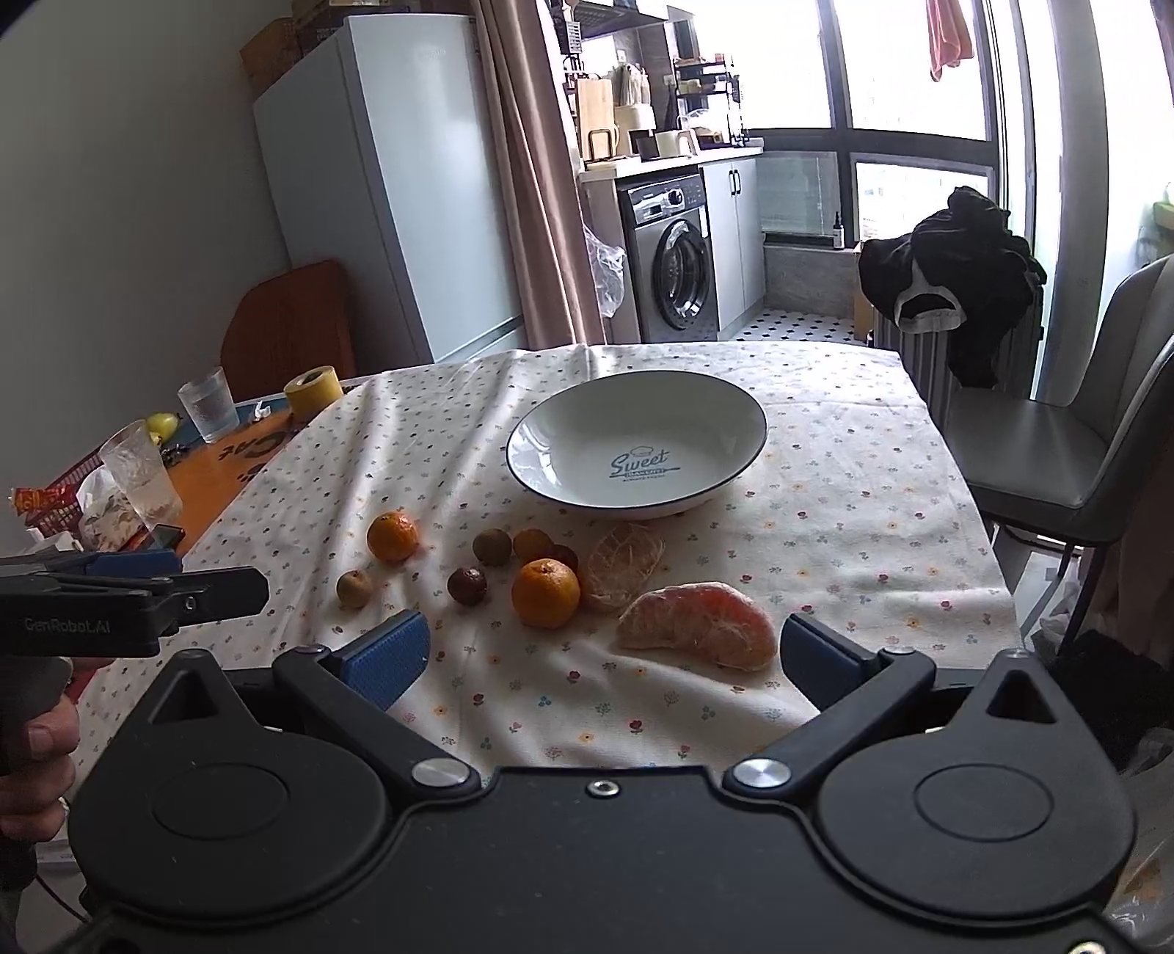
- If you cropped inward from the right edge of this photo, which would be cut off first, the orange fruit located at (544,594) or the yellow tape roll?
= the orange fruit
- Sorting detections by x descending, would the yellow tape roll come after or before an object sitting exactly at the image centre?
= after
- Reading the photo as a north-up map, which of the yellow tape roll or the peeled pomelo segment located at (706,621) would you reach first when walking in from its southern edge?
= the peeled pomelo segment
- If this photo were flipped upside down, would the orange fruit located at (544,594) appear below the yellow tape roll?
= no
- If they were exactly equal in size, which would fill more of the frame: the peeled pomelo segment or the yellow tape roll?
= the peeled pomelo segment
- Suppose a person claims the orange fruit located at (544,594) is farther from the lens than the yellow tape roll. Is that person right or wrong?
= wrong
